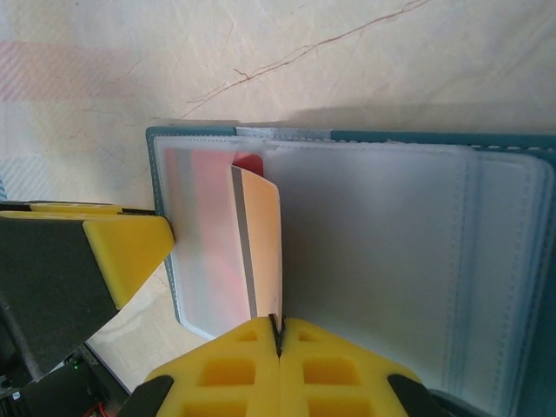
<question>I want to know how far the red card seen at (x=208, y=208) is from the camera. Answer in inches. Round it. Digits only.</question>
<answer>5</answer>
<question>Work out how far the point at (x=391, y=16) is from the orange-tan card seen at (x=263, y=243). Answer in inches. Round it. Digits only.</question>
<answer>3</answer>
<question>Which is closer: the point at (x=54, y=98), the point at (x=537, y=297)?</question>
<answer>point at (x=537, y=297)</answer>
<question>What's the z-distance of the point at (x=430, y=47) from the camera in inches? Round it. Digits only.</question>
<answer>3</answer>
